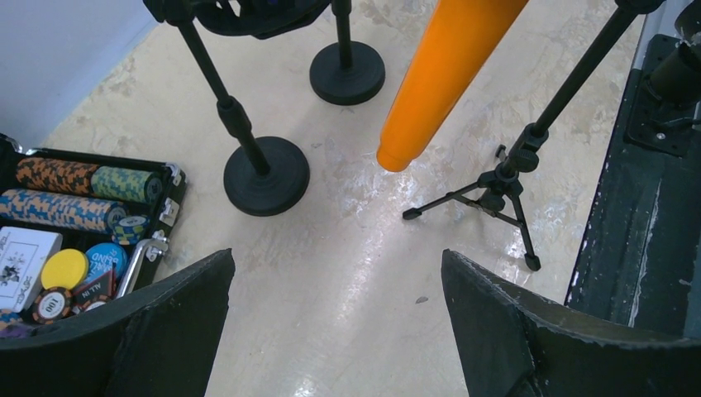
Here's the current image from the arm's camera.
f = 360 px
the orange microphone left-right relation to gripper ... right
the small black tripod stand at pixel (498, 181) lateral offset from jaws (centimeters) ... 14.7 right
the orange microphone along-axis offset from the jaw tips (centimeters) ... 8.5
